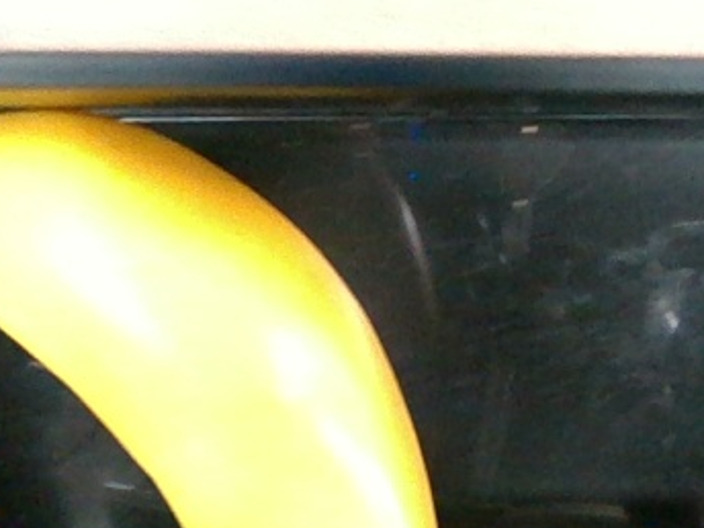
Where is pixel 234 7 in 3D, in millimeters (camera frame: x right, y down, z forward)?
(-24, -54, 174)

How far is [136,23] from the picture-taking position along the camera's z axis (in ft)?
0.578

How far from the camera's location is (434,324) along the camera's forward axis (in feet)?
0.597

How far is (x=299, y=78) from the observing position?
162mm

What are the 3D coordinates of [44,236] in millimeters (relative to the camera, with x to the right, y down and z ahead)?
(-44, -4, 117)

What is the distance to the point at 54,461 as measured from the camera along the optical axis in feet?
0.643

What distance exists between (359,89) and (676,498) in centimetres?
12.5

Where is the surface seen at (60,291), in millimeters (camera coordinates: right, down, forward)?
(-41, 4, 115)

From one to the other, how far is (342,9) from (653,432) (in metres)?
0.120

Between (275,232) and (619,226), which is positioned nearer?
(275,232)

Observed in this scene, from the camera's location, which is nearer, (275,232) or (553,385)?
(275,232)

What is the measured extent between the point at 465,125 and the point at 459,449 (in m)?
0.076

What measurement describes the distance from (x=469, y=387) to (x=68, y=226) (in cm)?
10.2

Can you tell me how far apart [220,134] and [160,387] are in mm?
79

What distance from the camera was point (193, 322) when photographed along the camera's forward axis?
4.44 inches

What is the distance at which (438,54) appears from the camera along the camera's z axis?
0.550ft

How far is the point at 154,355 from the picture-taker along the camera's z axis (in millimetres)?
113

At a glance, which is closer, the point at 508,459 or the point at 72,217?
the point at 72,217

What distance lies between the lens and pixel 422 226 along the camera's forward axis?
177 millimetres

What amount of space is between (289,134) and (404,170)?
0.026 meters

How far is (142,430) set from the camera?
115 millimetres
